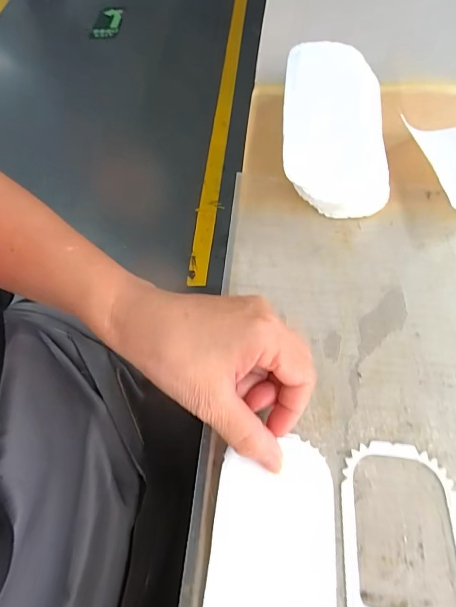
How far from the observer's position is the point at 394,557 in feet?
0.757

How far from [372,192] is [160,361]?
0.234 metres

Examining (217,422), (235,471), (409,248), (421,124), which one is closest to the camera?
(217,422)

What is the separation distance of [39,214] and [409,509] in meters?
0.302

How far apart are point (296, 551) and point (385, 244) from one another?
0.224 metres

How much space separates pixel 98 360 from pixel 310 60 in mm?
354

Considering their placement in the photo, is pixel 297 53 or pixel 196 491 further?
pixel 297 53

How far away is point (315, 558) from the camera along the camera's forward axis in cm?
23.0

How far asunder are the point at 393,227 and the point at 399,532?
217mm

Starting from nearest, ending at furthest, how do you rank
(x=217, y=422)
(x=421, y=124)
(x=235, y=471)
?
(x=217, y=422) < (x=235, y=471) < (x=421, y=124)

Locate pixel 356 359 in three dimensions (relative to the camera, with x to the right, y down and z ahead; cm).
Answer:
(9.2, 3.7, 27.3)

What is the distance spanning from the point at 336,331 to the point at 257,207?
133 millimetres

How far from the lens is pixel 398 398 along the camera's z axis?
26.1cm

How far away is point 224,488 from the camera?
0.248 meters

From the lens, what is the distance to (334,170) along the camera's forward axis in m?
0.318

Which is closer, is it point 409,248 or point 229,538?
point 229,538

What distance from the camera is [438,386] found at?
0.261m

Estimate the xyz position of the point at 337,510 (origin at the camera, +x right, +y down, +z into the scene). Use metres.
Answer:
(0.066, 0.121, 0.242)

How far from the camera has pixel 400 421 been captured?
255mm

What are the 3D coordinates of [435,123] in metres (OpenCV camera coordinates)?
(0.209, -0.183, 0.353)

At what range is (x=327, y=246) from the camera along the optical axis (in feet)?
1.023

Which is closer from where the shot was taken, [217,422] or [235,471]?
[217,422]

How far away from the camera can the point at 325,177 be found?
0.314 meters
